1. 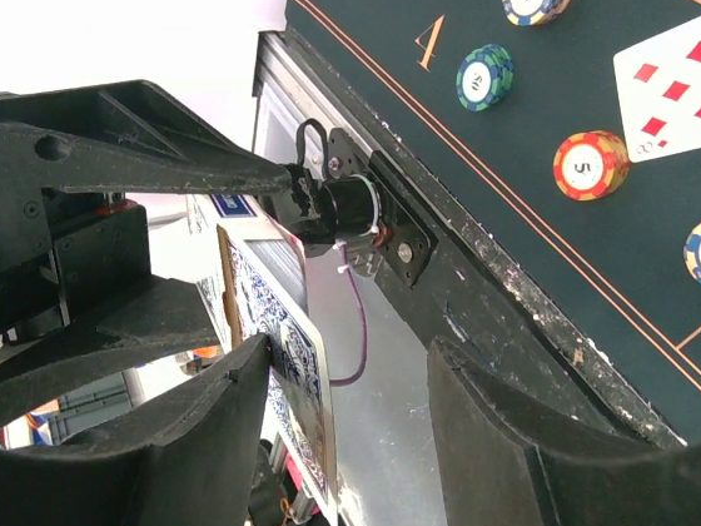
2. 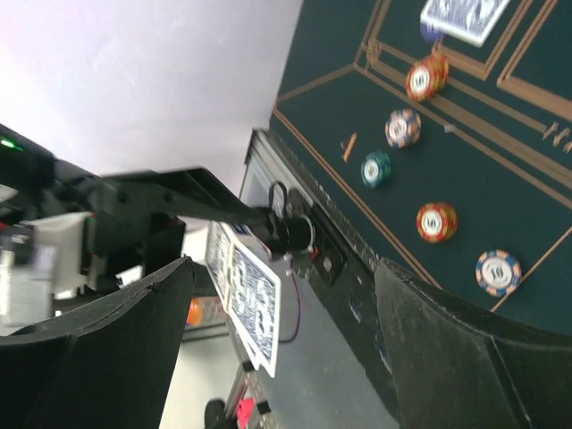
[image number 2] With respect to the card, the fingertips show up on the left side of the frame.
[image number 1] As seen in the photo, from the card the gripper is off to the left.
